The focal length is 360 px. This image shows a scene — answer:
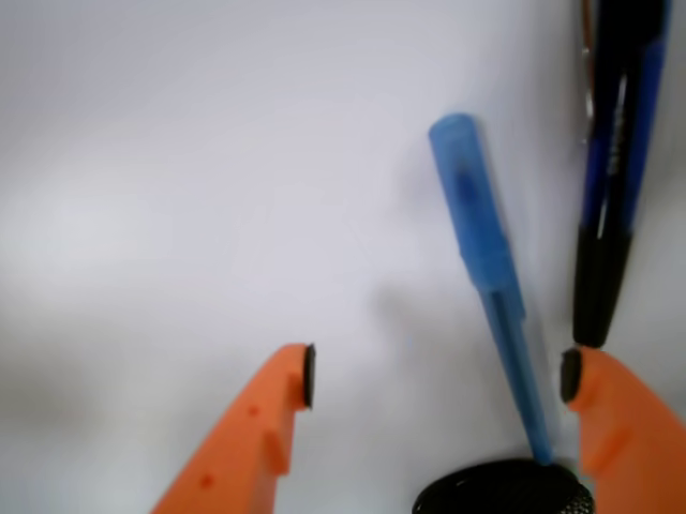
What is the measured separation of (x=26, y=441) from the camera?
12.9 centimetres

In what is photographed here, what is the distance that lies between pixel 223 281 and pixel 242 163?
0.104 ft

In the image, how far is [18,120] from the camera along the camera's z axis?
0.068 metres

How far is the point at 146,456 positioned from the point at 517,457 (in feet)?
0.489

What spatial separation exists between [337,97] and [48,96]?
2.07 inches

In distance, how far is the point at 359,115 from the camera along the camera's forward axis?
0.233 ft

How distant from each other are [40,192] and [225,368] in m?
0.065

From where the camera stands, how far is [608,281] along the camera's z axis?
88 millimetres

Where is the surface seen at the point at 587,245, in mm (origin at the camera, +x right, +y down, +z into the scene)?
(54, -4, 85)

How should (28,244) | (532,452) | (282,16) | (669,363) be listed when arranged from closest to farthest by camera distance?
(282,16) < (28,244) < (669,363) < (532,452)

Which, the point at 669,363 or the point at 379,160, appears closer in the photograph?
the point at 379,160

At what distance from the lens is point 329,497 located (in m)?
0.167

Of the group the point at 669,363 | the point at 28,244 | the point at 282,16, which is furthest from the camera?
the point at 669,363

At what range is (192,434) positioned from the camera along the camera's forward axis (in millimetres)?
130

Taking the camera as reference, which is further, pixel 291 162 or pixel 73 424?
pixel 73 424

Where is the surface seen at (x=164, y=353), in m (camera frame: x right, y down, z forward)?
(-0.055, 0.026, 0.106)

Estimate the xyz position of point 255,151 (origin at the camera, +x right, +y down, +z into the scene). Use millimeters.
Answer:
(-20, -23, 74)

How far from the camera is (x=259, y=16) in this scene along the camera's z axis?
6.1 cm

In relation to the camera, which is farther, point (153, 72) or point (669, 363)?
point (669, 363)

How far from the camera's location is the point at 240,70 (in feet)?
0.215

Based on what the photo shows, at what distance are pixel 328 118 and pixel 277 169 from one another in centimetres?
1.5

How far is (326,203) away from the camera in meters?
0.081

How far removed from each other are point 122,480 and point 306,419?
0.086 metres
